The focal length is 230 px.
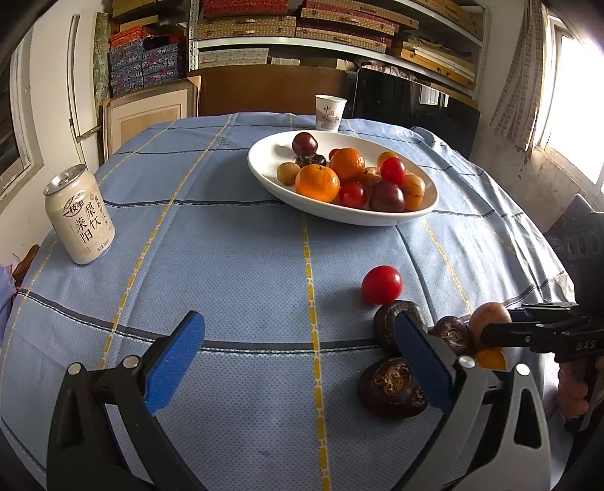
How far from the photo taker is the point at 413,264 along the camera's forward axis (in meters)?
0.214

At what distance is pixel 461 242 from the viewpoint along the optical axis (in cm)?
25.0

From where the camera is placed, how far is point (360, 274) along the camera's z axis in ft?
0.653

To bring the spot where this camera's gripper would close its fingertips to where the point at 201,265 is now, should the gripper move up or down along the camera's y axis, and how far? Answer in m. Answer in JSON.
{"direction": "up", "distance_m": 0.021}

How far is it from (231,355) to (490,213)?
1.449 feet

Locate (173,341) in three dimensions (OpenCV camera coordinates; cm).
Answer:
(-5.1, 3.7, 7.9)

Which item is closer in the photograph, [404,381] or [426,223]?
[404,381]

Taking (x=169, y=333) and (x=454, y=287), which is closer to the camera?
(x=169, y=333)

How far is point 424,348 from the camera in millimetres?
78

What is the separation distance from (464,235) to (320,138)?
0.922ft

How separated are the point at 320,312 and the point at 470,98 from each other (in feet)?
6.276

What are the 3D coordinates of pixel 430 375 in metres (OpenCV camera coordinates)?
(0.050, 0.048, 0.068)

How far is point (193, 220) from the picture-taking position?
9.02 inches

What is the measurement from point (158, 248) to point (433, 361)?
23.0 cm

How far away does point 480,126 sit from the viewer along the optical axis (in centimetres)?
111.6

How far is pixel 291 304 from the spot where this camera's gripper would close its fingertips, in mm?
43

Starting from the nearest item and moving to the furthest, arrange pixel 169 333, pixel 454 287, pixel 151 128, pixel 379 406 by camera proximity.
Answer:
pixel 379 406, pixel 169 333, pixel 454 287, pixel 151 128

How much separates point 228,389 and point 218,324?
4.9 cm

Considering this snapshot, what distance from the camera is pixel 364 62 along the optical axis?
1.044 meters

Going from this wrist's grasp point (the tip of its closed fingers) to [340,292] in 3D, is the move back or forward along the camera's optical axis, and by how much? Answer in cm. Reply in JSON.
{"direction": "forward", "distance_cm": 5.4}

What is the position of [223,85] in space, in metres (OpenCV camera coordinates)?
(-0.412, -0.899, 0.994)

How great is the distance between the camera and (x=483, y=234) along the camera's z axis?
0.897 ft

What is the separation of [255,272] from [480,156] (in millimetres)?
1835

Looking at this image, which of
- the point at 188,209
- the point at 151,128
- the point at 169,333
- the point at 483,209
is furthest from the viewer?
the point at 151,128

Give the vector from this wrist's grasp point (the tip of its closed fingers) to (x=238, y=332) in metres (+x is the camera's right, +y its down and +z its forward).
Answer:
(-0.042, 0.023, 0.021)

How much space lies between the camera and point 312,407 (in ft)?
0.390

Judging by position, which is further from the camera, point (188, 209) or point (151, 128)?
point (151, 128)
